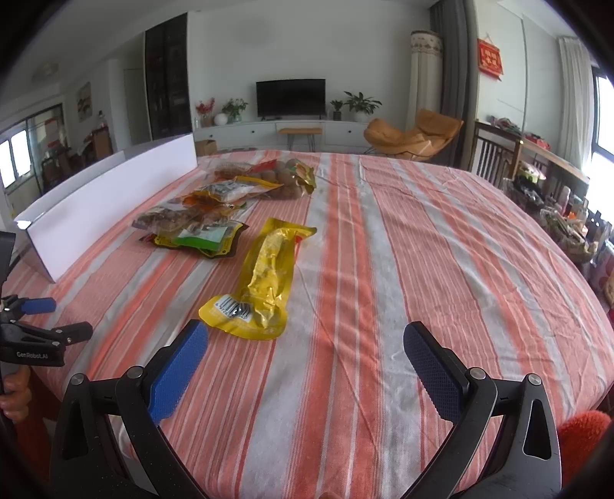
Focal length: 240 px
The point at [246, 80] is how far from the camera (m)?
2.370
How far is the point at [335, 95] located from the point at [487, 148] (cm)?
182.9
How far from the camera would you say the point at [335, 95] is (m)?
2.389
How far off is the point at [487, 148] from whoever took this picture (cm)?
148.6
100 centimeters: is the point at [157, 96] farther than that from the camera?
Yes.
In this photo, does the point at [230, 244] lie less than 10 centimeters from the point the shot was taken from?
No.
